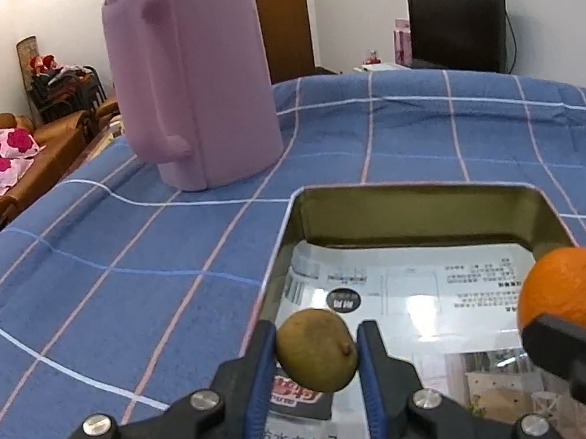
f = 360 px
To set a sponge in the opposite half of the image from the part of the blue checked cloth at (111, 301), should the robot put it in the left or right half?

right

Scanning the photo bottom row first and moving up, which gets encountered later, the brownish-green fruit at (317, 352) or the round orange fruit at (578, 285)?

the round orange fruit

In image pixel coordinates, with x growing rightward, does the brownish-green fruit at (317, 352) have a smaller x value than the round orange fruit at (578, 285)?

yes

If the image were displayed upside down on a monitor, which of the brownish-green fruit at (317, 352) or the round orange fruit at (578, 285) would a viewer see further up the screen?

the brownish-green fruit

Ignoring the half of the frame that the round orange fruit at (578, 285) is in, which half remains to look at, right or left?

left

